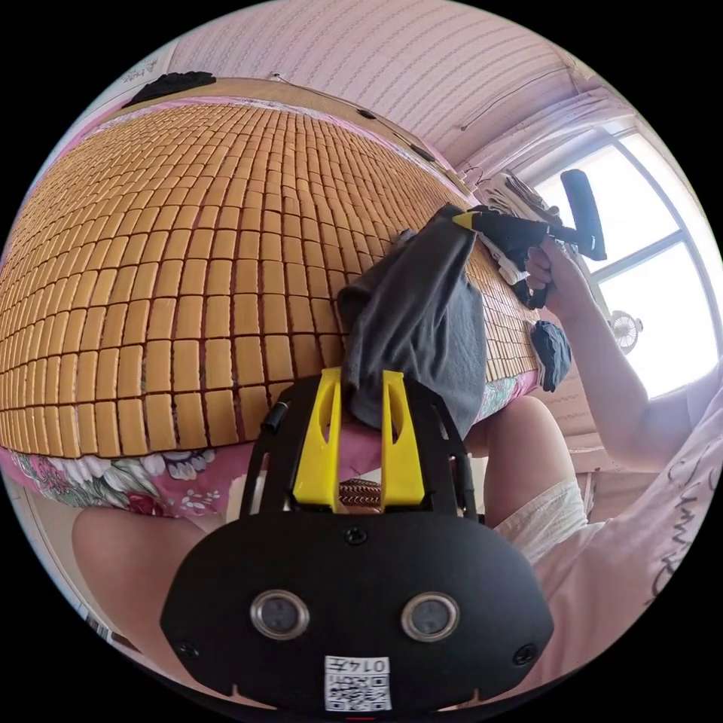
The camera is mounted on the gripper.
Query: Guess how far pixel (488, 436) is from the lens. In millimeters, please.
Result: 471
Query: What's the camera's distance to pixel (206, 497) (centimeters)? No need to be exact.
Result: 14
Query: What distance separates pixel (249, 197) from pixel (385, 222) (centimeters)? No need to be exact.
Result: 24
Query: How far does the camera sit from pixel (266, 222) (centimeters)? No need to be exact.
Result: 21
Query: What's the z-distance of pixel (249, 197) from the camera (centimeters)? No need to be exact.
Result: 20
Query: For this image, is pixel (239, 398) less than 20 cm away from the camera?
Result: Yep.
